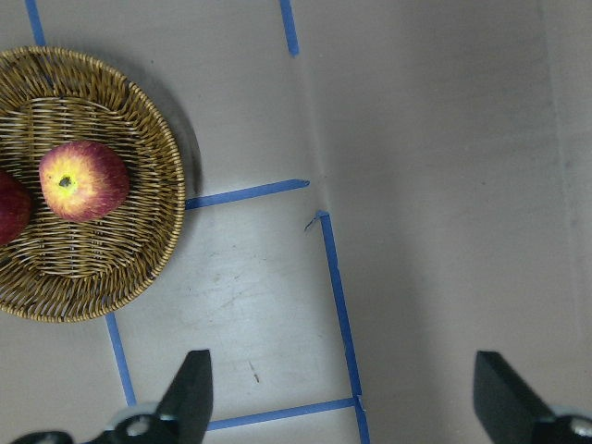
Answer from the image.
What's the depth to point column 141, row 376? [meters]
0.450 m
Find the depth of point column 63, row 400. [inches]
17.8 in
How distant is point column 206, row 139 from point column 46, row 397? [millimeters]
323 mm
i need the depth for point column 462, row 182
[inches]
16.7 in
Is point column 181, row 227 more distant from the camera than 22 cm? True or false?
True
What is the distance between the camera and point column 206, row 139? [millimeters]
421 mm
